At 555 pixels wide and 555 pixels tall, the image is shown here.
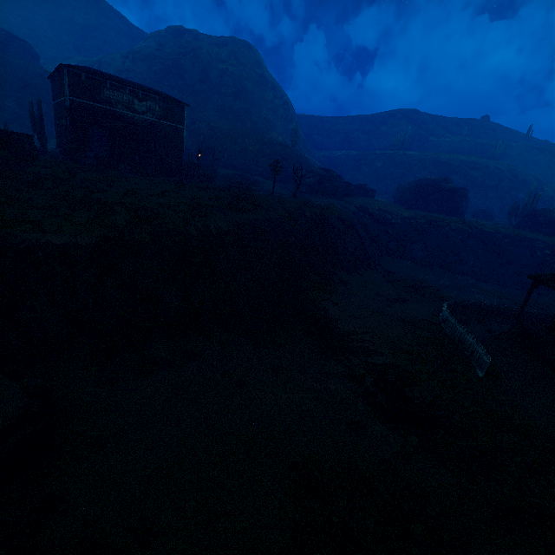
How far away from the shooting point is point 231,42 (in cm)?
6338

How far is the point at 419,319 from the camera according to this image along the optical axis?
56.5 feet

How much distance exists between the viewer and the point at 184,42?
6003 centimetres

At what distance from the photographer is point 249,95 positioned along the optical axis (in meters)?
55.7

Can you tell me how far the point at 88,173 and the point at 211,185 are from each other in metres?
9.33

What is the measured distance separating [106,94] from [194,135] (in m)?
22.7

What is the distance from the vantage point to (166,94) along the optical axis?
2764 cm

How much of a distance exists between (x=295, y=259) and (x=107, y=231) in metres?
11.8

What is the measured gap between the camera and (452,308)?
19.1 metres

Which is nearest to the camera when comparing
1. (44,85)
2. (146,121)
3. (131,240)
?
(131,240)

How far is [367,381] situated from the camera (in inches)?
499

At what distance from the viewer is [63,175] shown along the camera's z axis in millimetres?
18344

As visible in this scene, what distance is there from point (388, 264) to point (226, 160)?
99.3 ft

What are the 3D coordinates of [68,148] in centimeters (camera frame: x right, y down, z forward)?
(-1841, -1132, 2439)

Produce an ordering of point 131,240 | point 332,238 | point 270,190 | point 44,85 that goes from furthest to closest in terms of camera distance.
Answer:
point 44,85 > point 270,190 > point 332,238 > point 131,240

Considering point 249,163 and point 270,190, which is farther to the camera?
point 249,163

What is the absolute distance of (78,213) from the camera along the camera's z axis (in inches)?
583

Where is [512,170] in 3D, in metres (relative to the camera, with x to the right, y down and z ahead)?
(48.02, -21.93, 56.81)

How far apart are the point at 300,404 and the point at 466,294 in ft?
66.4

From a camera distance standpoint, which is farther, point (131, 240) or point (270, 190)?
point (270, 190)

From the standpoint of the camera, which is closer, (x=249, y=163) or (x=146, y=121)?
(x=146, y=121)

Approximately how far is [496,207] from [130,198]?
6255 centimetres

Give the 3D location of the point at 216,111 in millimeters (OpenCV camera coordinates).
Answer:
(-11566, -31418, 52500)
